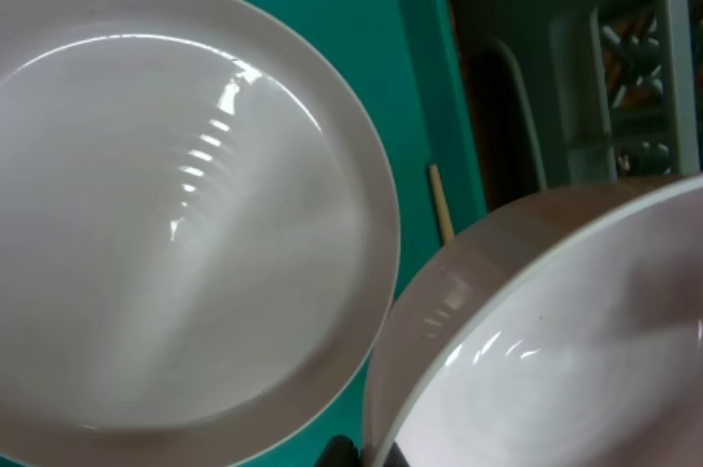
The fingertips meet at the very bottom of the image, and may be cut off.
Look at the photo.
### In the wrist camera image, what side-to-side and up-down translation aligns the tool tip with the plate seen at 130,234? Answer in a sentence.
The in-plane displacement between the gripper axis and the plate seen at 130,234 amounts to 92 millimeters to the left and 1 millimeter up.

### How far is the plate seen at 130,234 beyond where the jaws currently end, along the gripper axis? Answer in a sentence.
Along the tool axis, the plate seen at 130,234 sits beyond the tool tip by 118 millimeters.

